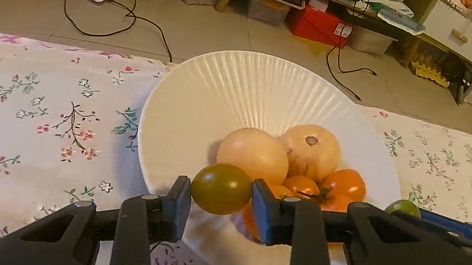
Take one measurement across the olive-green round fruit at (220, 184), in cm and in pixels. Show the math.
Actual size ≈ 2.9 cm
Endpoints: (219, 214), (222, 163)
Apparent size = sqrt((222 - 219)^2 + (214 - 163)^2) = 51 px
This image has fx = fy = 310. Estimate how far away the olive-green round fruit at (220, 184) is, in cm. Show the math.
Distance from the camera = focal length * actual size / apparent size = 310 * 2.9 / 51 = 17.6 cm
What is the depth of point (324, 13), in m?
1.012
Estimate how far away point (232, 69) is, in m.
0.265
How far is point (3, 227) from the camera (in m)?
0.151
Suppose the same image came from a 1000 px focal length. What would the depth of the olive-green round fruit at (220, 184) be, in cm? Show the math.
Distance from the camera = focal length * actual size / apparent size = 1000 * 2.9 / 51 = 56.9 cm
